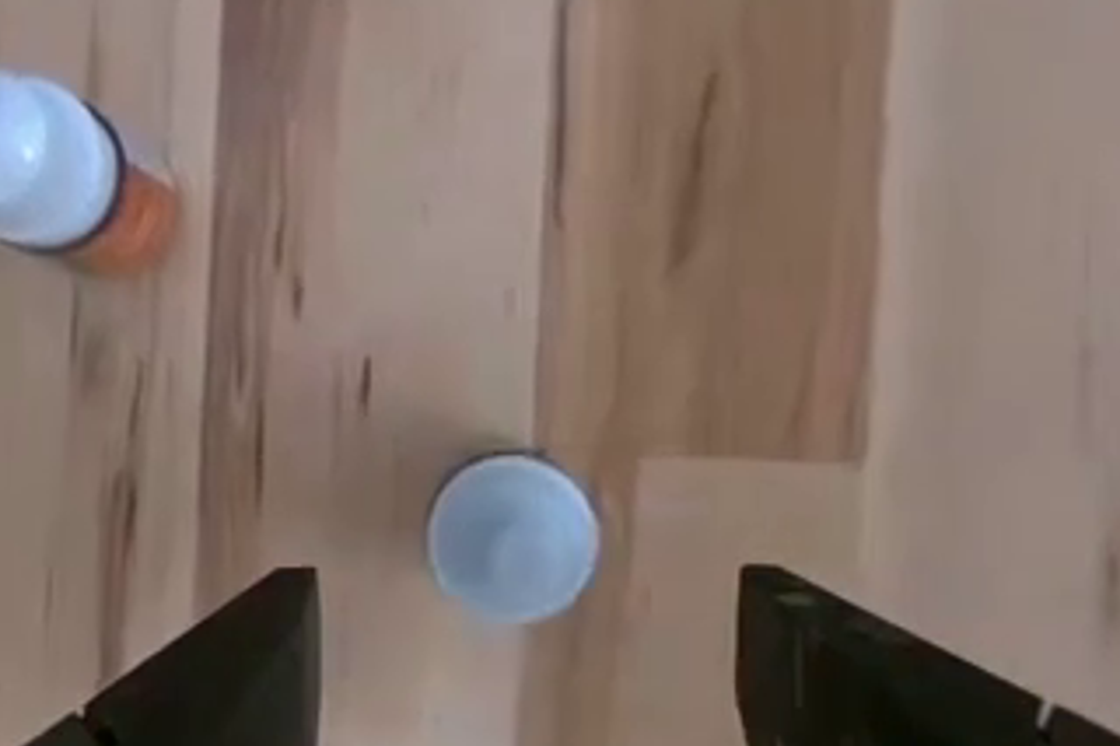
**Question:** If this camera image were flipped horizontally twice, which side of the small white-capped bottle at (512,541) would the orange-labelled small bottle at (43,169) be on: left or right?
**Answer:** Left

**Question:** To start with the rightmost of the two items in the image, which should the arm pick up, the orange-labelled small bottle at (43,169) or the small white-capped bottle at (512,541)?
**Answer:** The small white-capped bottle

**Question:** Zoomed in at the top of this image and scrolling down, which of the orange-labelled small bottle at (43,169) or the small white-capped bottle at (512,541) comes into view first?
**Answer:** The orange-labelled small bottle

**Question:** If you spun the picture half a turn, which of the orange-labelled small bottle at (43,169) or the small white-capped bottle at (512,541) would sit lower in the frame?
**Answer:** The orange-labelled small bottle

